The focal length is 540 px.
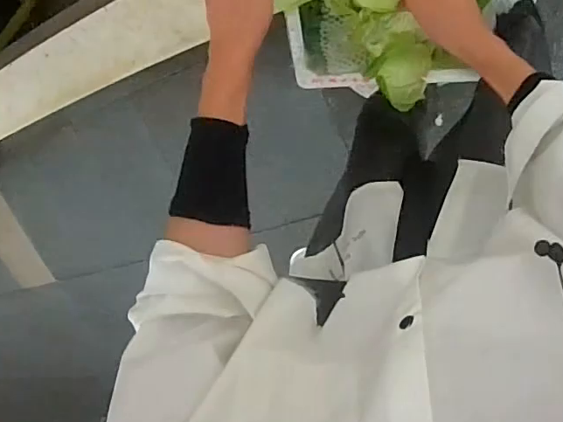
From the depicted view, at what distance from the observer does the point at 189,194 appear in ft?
1.50

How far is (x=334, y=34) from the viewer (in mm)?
1096

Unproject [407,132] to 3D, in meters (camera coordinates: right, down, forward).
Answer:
(0.230, -0.143, 0.962)

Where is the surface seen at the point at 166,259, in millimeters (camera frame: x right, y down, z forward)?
(-87, 37, 398)

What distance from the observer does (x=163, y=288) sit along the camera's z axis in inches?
15.98

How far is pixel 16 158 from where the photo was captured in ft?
5.87

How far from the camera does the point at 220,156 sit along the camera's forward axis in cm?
45.6

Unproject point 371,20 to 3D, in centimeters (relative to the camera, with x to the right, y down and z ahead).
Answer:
(17.5, -37.8, 100.9)

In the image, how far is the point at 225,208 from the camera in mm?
461

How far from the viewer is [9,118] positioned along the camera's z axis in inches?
32.67

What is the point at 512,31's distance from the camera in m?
1.02

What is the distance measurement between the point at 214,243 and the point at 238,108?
119 millimetres

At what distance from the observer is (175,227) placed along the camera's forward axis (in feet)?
1.47
